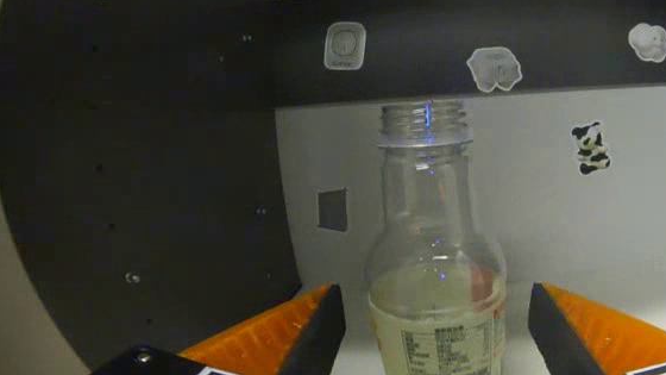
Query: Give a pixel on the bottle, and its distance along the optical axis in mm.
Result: x=437, y=285, 140mm
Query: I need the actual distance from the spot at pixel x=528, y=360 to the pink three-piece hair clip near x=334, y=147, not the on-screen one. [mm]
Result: not found
